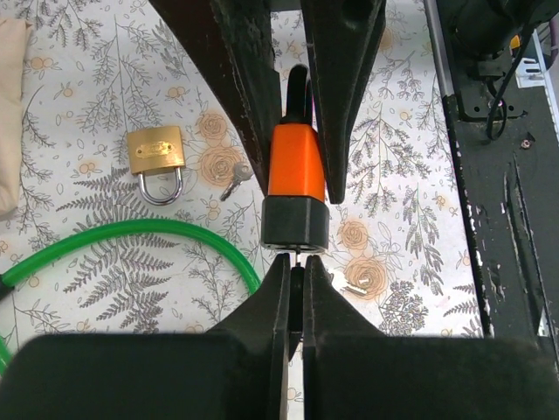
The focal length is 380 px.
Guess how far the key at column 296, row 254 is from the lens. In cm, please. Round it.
Approximately 13 cm

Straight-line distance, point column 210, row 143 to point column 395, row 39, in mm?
Approximately 232 mm

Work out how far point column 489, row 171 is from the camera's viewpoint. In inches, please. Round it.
Approximately 15 in

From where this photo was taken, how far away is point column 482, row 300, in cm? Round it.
Approximately 35 cm

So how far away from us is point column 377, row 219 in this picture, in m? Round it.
Approximately 0.36 m

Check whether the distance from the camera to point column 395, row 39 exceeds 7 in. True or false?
True

